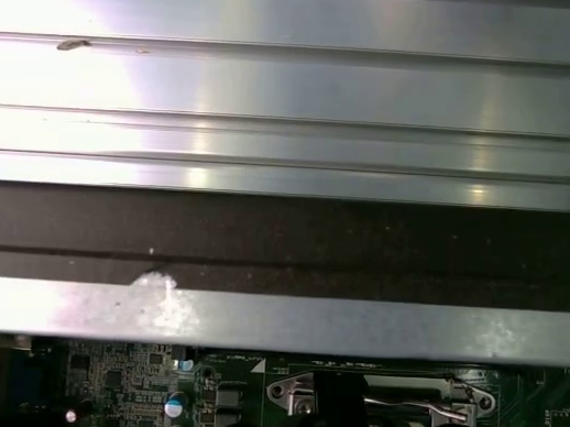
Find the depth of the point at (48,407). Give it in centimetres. Close to 20.1 cm.
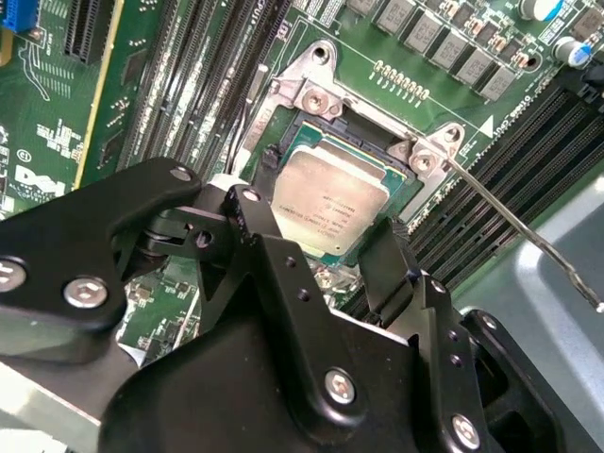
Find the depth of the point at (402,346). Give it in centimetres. Close to 9.1 cm.
